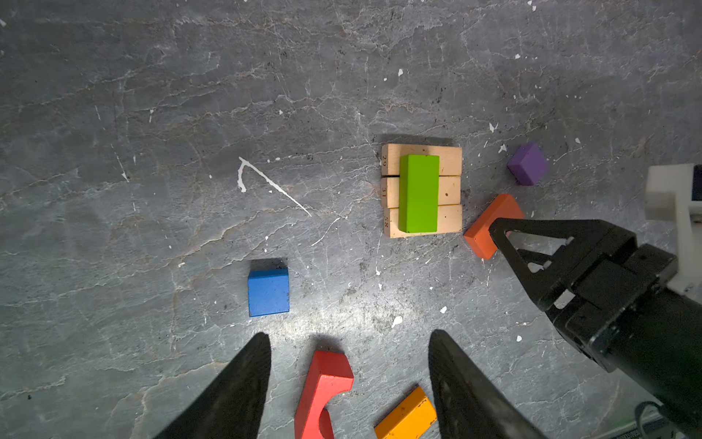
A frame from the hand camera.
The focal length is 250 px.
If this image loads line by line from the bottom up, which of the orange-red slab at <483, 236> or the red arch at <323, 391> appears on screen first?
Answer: The red arch
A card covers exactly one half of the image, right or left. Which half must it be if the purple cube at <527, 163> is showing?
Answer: Left
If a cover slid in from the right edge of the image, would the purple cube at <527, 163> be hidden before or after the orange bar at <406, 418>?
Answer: Before
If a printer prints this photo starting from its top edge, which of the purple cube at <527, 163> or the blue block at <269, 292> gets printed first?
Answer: The purple cube
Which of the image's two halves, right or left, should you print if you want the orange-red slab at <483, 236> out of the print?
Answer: Left
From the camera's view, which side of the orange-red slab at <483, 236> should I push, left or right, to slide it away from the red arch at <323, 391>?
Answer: Left
